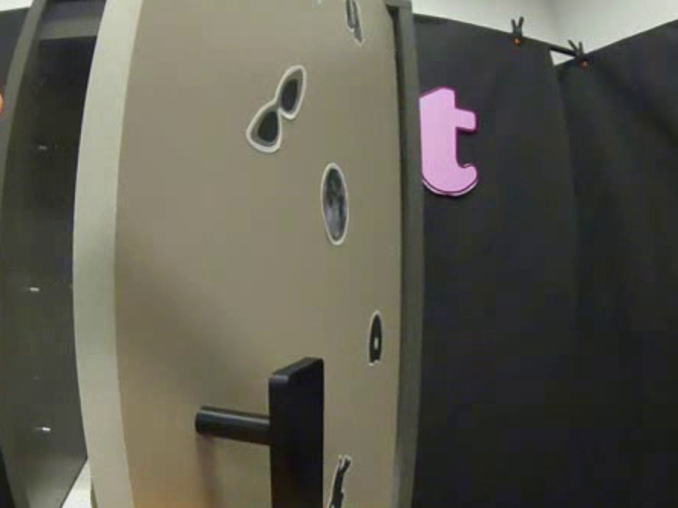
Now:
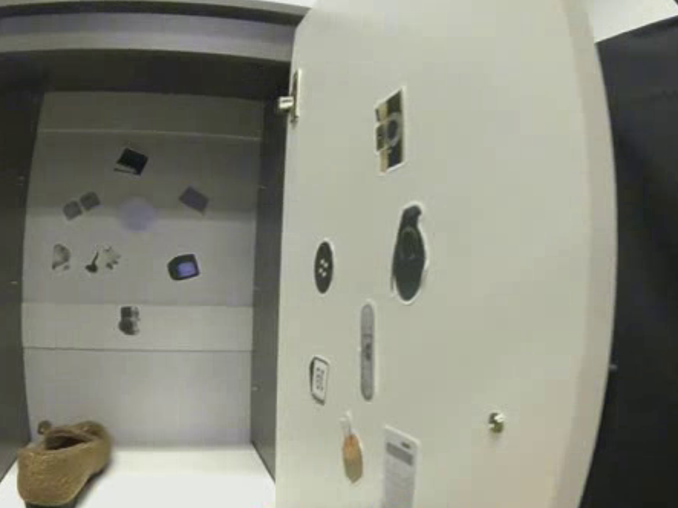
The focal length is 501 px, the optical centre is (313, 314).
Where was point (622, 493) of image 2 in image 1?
out of view
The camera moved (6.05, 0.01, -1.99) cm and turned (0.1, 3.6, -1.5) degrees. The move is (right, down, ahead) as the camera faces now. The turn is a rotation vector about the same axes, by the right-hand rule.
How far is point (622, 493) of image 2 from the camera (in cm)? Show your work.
Match in image 1: out of view, so can't triangulate
Depth ≈ 85.7 cm
